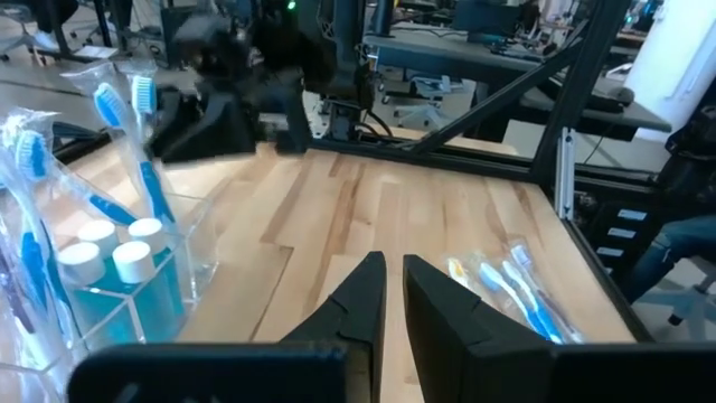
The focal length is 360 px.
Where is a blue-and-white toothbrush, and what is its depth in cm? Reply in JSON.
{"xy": [490, 278], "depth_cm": 39.5}
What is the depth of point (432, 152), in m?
0.658
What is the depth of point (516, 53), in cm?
96.6
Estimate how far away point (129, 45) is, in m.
3.944
